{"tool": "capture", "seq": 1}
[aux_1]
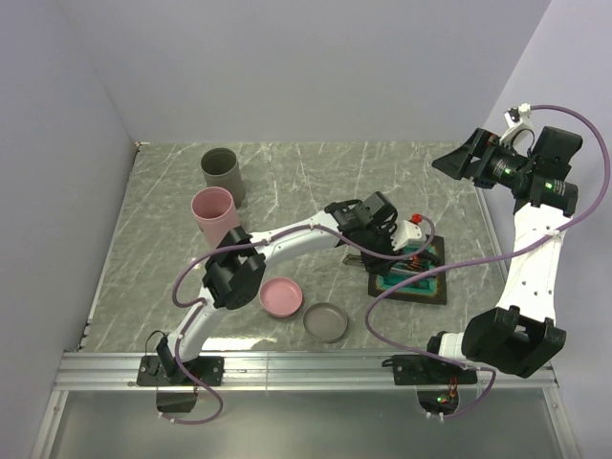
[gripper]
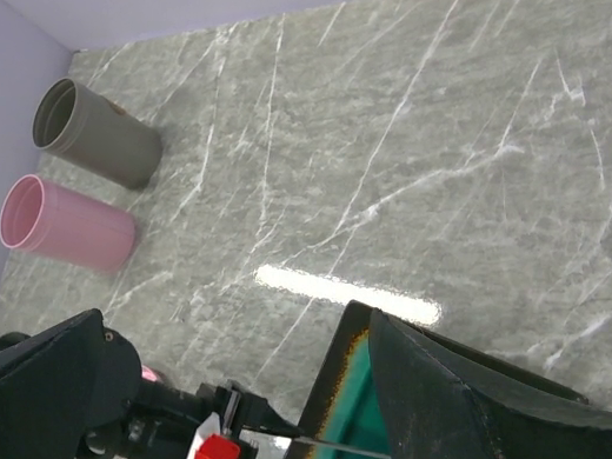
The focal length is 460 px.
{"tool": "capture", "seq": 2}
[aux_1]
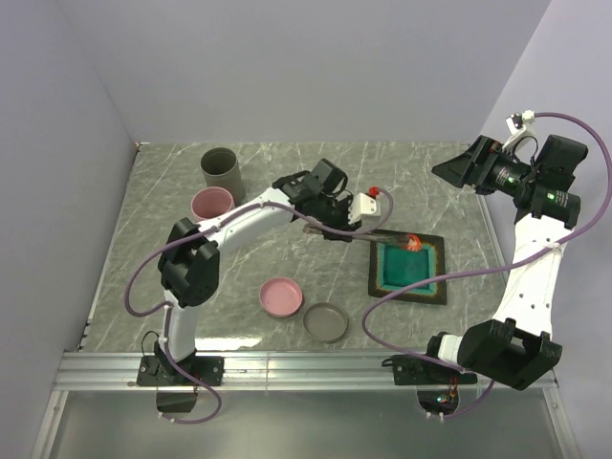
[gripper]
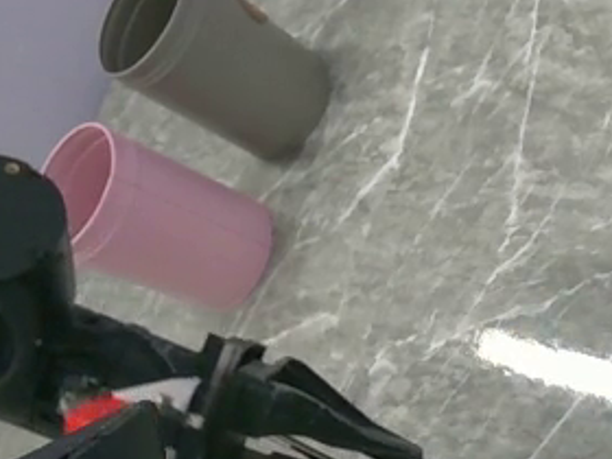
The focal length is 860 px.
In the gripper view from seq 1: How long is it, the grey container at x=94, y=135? 7.4in
